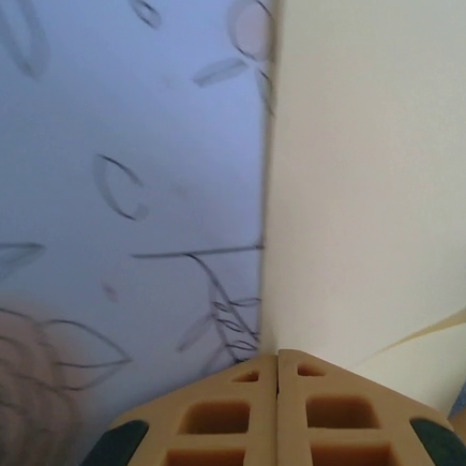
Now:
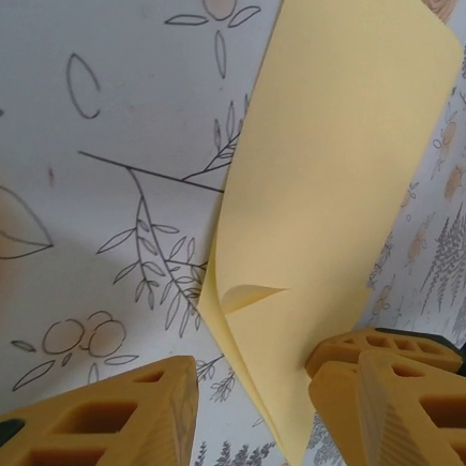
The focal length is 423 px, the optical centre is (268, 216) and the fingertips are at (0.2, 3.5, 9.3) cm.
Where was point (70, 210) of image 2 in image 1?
[138, 319]
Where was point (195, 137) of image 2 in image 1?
[257, 195]
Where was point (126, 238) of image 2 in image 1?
[206, 325]
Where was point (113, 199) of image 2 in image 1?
[181, 292]
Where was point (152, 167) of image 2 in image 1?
[216, 244]
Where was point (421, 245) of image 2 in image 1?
out of view
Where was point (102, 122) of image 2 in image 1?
[150, 217]
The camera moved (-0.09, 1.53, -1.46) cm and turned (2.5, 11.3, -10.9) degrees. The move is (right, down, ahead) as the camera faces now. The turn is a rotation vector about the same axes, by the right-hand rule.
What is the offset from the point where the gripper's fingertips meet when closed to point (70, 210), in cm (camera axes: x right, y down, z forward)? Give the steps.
In image 1: (138, 319)
Lens distortion: small
Without the rotation = (138, 319) rotated by (-2.5, -11.3, 10.9) degrees = (16, 311)
Shift in y = 311 − 210 = 101 px
Pixels from centre = 311 − 216 = 95 px
Depth = (focal length × move down − pixels from centre × move ahead) / shift = (423 × 1.53 − 95 × (-1.46)) / 101 = (647.19 − (-138.7)) / 101 = 785.89 / 101 = 7.8 cm
Right of the camera = (x − centre x) × depth / focal length = (70 − 268) × 7.8 / 423 = -3.7 cm
Down from the camera = (y − centre y) × depth / focal length = (210 − 216) × 7.8 / 423 = -0.1 cm
From the fingertips = (right, down, depth) − fingertips = (-3.7, -0.1, 7.8) − (0.2, 3.5, 9.3) = (-3.9, -3.6, -1.5) cm
If I closed now, would that point be between the fingertips? no
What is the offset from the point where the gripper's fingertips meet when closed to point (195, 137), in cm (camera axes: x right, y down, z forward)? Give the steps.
In image 1: (257, 195)
Lens distortion: small
Without the rotation = (257, 195) rotated by (-2.5, -11.3, 10.9) degrees = (175, 203)
Shift in y = 203 − 137 = 66 px
Pixels from centre = 203 − 216 = -13 px
Depth = (focal length × move down − pixels from centre × move ahead) / shift = (423 × 1.53 − (-13) × (-1.46)) / 66 = (647.19 − 18.98) / 66 = 628.21 / 66 = 9.5 cm
Right of the camera = (x − centre x) × depth / focal length = (195 − 268) × 9.5 / 423 = -1.6 cm
Down from the camera = (y − centre y) × depth / focal length = (137 − 216) × 9.5 / 423 = -1.8 cm
From the fingertips = (right, down, depth) − fingertips = (-1.6, -1.8, 9.5) − (0.2, 3.5, 9.3) = (-1.8, -5.3, 0.2) cm
If I closed now, would that point be between the fingertips? no
